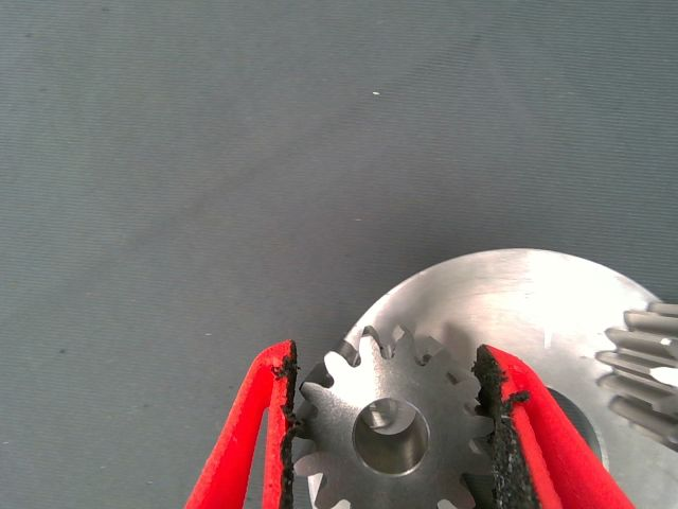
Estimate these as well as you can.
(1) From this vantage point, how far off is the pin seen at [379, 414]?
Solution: 9.3 cm.
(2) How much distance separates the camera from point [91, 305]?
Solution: 14.6 cm.
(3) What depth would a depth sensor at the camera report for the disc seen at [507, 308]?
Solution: 13.2 cm.
